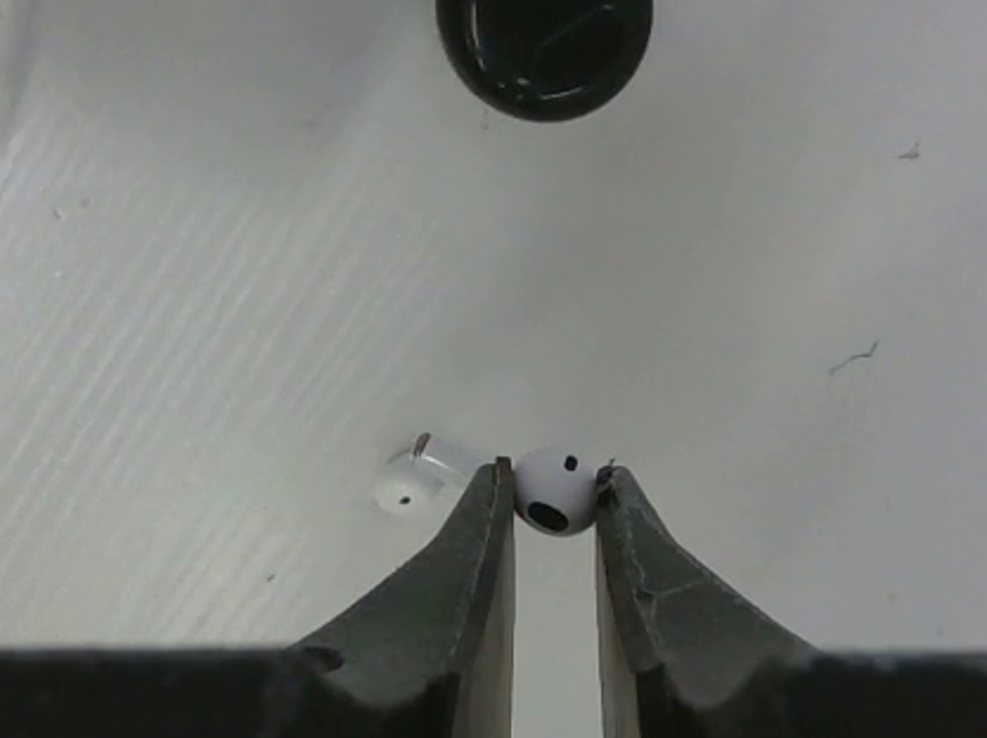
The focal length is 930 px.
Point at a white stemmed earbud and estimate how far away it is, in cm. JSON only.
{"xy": [552, 481], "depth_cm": 14.5}
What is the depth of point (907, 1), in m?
0.243
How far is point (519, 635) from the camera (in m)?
0.261
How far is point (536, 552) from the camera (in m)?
0.255
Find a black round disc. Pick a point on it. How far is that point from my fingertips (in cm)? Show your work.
Where the fingertips would meet: at (558, 483), depth ≈ 14.9 cm
Black round disc: at (547, 3), depth ≈ 19.8 cm
Ahead = object depth - fingertip depth = 19.8 - 14.9 = 4.9 cm
Right of the fingertips ≈ -0.3 cm
Down from the fingertips ≈ -9.8 cm
Distance = √(ahead² + right² + down²) = √(4.9² + (-0.3)² + (-9.8)²) = 11.0 cm
